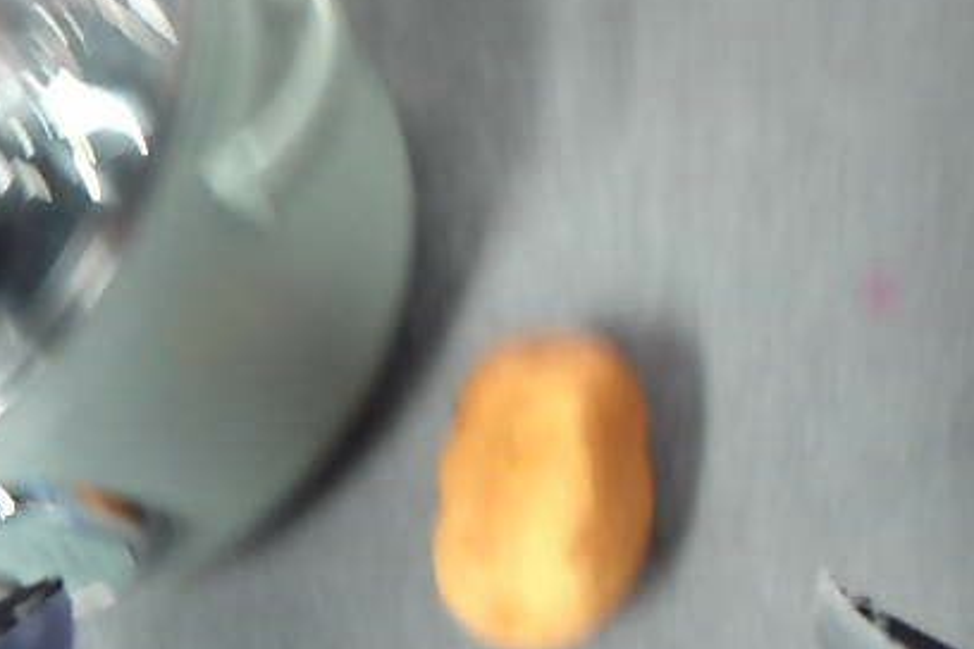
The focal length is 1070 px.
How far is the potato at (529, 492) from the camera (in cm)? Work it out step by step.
Actual size ~ 6.1 cm
Edge pixels: (438, 492), (655, 492)
Apparent size = 655 - 438 = 217 px
Depth = focal length * actual size / apparent size = 1070 * 6.1 / 217 = 30.1 cm
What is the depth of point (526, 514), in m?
0.286
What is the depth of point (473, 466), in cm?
29.9
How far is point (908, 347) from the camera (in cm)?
30.4
